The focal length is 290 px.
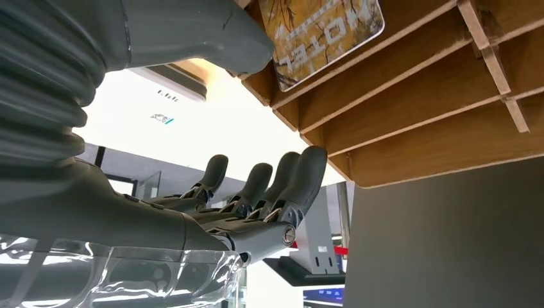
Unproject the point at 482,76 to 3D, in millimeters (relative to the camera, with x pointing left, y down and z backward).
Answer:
(-85, -31, -115)

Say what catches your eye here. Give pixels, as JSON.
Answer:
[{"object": "hotel key card", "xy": [323, 40]}]

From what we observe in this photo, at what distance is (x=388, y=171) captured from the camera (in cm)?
16.7

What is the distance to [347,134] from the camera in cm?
16.2

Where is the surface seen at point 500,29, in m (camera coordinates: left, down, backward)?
(-0.075, -0.041, -0.093)

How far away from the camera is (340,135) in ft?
0.544

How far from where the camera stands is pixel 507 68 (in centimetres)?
10.9

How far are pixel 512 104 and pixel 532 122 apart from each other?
0.022m

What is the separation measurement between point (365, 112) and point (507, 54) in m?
0.063

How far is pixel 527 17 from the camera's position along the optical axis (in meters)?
0.088

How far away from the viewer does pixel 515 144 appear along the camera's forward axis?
123mm

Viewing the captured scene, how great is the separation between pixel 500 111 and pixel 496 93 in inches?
1.14

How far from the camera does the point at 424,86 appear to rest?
5.24 inches

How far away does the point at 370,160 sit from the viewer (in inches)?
7.01
